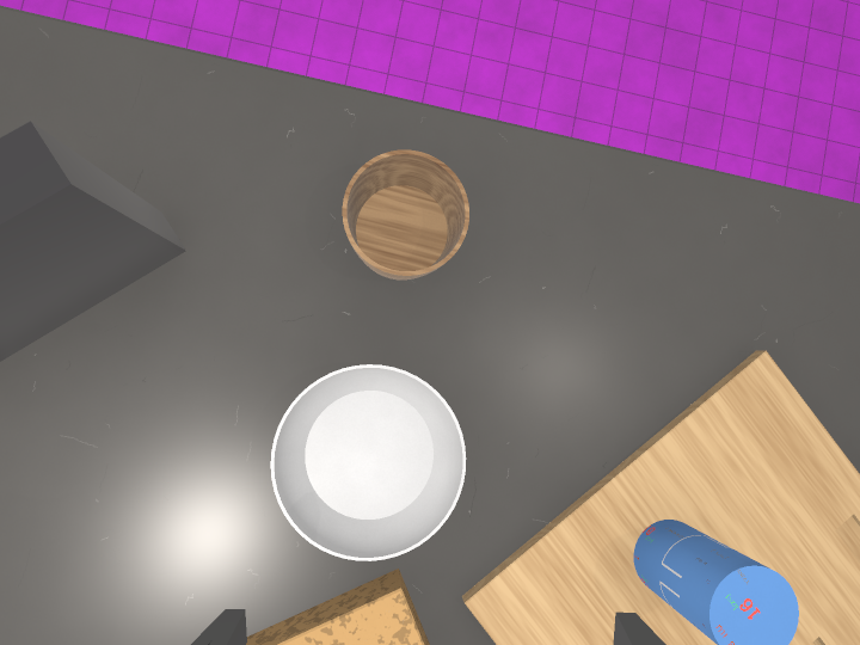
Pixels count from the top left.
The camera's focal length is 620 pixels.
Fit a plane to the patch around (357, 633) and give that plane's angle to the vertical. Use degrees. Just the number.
90
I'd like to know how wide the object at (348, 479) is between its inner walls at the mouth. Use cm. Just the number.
7.8
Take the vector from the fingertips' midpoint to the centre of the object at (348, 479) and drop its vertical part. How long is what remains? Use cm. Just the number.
1.6
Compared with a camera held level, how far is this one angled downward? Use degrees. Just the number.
84
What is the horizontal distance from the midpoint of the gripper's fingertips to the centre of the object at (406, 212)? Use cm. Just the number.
11.1
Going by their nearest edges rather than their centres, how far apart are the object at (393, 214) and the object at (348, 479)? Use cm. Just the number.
3.7
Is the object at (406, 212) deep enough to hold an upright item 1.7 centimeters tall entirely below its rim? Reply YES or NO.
YES
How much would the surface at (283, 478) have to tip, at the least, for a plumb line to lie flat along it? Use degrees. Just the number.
24
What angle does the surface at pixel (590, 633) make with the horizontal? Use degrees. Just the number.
0
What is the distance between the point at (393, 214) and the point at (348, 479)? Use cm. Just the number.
12.1
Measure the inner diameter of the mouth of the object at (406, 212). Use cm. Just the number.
4.8
